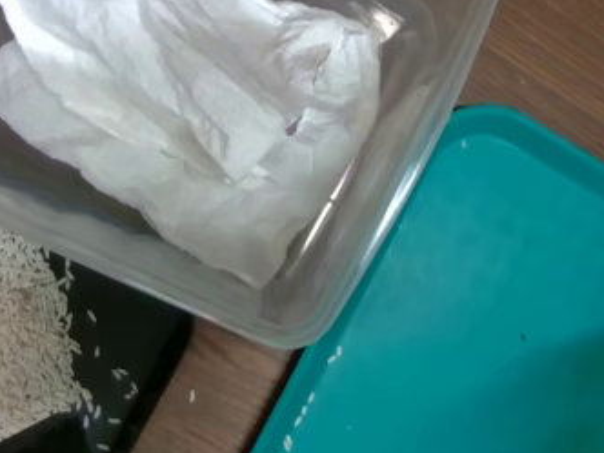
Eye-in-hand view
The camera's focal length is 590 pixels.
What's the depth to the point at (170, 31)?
0.264 metres
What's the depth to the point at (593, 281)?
0.337 metres
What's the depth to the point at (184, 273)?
0.284 metres
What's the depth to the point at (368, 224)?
0.230 metres
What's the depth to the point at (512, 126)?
0.325 metres
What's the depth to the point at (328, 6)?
0.317 metres
